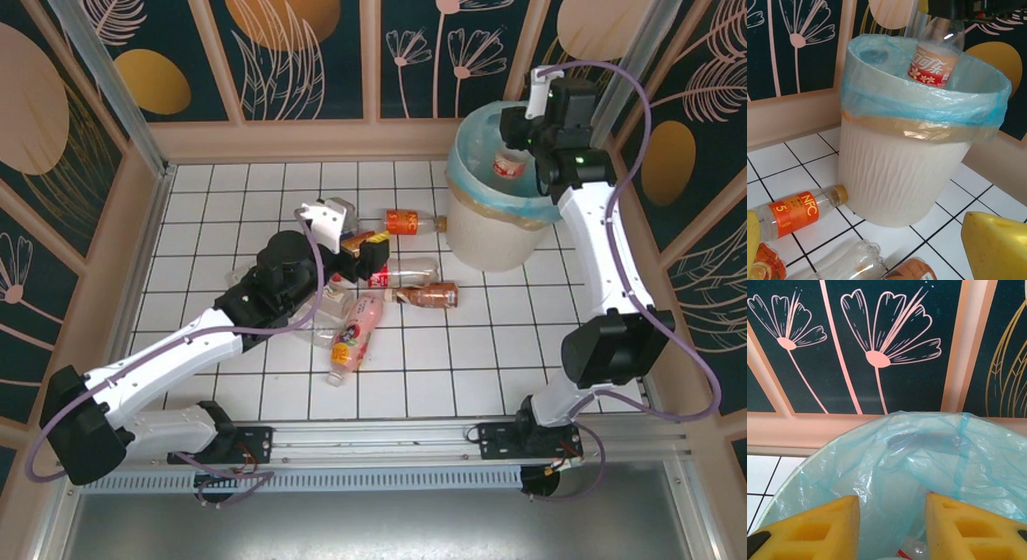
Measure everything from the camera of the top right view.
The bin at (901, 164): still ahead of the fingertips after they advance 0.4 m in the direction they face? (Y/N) N.
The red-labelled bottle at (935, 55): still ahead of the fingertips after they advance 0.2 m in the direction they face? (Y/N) Y.
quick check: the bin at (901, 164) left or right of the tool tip Right, no doubt.
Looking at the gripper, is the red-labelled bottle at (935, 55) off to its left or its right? Hmm, right.
